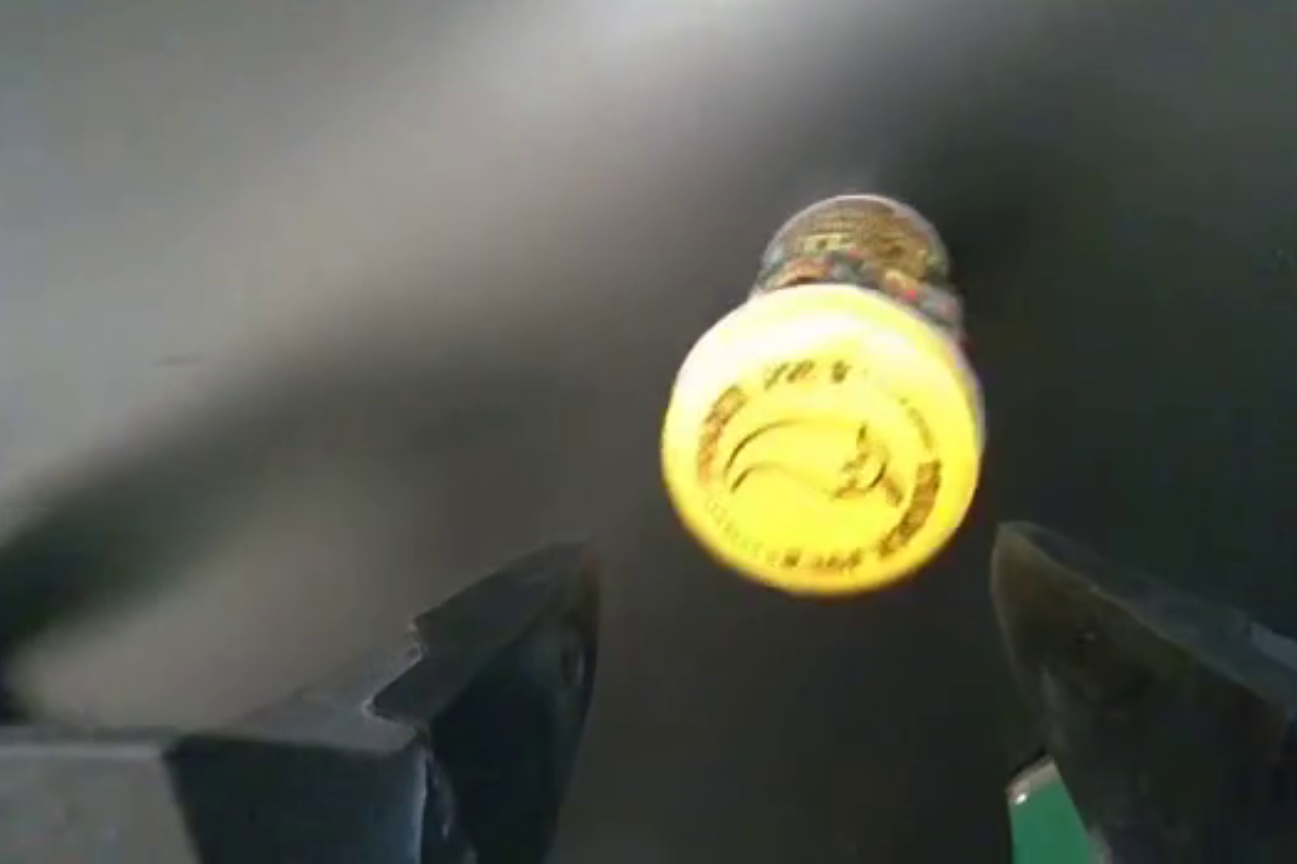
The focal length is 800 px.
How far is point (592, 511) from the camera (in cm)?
27.0
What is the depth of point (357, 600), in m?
0.311
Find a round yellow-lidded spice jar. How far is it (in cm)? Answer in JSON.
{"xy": [830, 456], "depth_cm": 12.1}
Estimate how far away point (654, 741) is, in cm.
31.2
